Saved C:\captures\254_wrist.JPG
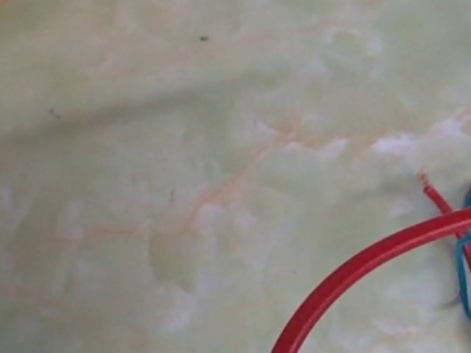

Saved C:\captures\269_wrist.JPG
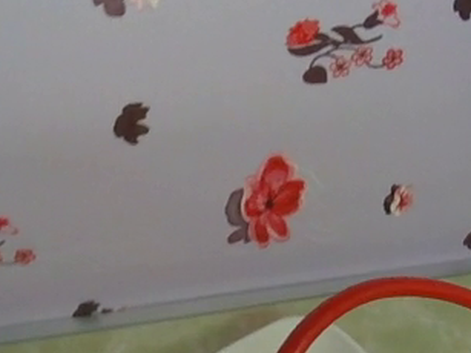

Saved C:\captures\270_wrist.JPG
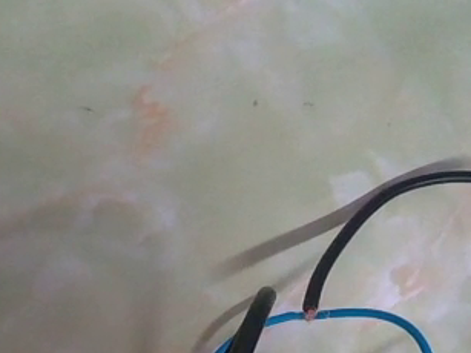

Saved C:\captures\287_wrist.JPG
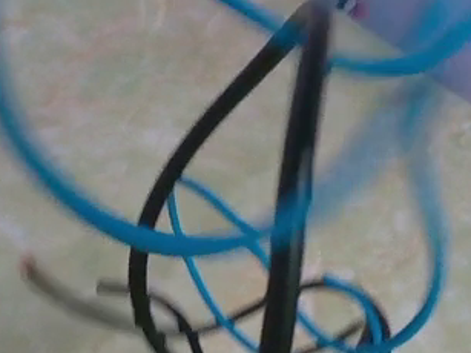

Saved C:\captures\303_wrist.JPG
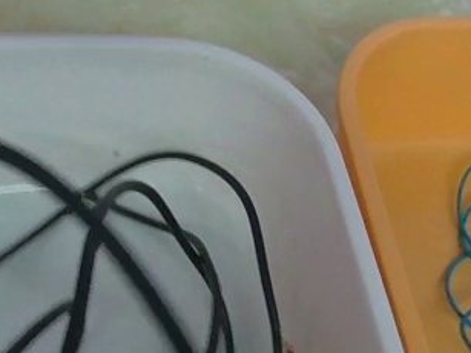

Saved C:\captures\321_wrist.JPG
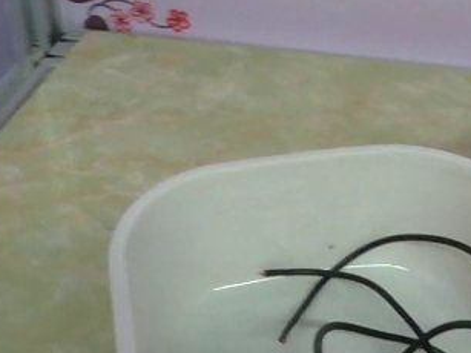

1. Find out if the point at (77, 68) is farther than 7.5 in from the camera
yes
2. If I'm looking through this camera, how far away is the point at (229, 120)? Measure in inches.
about 15.6 in
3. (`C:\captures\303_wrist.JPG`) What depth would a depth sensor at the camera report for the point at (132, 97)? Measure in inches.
about 8.2 in
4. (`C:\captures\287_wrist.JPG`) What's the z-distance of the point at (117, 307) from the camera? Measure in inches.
about 11.2 in
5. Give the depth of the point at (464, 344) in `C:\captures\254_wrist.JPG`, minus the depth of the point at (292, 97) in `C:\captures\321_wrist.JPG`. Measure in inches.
-9.1 in
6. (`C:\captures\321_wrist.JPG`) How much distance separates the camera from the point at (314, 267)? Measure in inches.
about 10.9 in
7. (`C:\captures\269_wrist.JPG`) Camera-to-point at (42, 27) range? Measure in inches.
about 19.2 in
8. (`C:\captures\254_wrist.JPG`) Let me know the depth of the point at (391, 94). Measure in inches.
about 8.2 in
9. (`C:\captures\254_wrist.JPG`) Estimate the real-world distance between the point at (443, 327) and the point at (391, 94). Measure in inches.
about 3.1 in
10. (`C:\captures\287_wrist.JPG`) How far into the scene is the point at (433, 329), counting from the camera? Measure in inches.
about 13.1 in
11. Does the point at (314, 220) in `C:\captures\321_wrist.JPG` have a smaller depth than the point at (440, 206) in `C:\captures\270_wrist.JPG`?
no
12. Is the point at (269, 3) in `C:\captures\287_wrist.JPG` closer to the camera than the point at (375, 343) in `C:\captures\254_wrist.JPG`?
no
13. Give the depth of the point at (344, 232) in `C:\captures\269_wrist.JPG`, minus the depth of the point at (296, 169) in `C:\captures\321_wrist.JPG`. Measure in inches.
17.4 in
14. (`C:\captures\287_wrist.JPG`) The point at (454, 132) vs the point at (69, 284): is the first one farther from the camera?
yes
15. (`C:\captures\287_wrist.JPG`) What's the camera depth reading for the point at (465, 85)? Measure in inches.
about 23.6 in
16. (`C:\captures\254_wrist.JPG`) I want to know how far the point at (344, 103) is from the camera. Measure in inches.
about 8.0 in
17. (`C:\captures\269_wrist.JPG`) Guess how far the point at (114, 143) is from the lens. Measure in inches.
about 22.0 in
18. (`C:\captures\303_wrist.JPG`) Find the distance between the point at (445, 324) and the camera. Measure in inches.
about 8.8 in
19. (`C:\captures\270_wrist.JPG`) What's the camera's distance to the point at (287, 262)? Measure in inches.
about 5.8 in
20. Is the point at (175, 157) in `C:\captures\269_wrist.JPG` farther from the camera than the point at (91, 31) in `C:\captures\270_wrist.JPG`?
yes
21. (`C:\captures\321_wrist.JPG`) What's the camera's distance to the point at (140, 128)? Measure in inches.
about 15.2 in
